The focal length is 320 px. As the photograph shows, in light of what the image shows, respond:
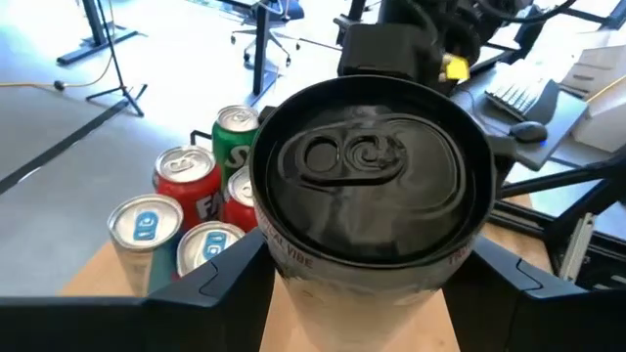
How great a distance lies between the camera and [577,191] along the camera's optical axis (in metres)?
0.74

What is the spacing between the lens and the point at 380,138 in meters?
0.08

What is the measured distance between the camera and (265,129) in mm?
79

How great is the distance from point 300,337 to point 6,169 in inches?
71.89

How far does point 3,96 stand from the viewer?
1.87 metres

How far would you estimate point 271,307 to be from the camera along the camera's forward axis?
1.625 ft

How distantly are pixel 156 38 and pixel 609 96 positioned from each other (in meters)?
3.96

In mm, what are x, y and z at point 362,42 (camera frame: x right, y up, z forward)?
(29, 85, 197)

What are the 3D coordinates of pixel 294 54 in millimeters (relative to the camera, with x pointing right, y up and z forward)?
(-206, 1225, 3090)

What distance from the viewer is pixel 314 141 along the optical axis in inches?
3.07

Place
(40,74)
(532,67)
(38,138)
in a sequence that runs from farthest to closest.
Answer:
(40,74)
(38,138)
(532,67)

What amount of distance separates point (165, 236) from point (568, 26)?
3.72 metres

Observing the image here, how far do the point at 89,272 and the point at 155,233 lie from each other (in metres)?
0.17

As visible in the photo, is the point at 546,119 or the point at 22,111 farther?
the point at 22,111

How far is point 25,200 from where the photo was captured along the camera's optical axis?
1.41 metres

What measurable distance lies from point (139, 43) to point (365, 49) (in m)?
3.08

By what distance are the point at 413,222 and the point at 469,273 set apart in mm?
23

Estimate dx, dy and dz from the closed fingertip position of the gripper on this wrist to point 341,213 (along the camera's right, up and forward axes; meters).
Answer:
(-0.004, 0.012, -0.041)

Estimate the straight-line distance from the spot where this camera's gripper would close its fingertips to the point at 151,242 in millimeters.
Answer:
184

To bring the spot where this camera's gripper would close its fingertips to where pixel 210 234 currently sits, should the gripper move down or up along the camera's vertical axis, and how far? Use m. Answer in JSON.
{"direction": "down", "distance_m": 0.024}

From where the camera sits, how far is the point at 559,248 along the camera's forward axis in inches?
26.76

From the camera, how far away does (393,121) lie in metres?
0.08

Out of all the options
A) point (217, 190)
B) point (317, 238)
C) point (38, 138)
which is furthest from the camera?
point (38, 138)

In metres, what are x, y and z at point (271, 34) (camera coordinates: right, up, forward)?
(-0.386, 1.254, 2.731)

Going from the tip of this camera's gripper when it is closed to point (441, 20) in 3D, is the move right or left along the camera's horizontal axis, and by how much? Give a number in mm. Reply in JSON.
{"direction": "right", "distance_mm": 79}

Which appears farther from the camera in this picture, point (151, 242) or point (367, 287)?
point (151, 242)
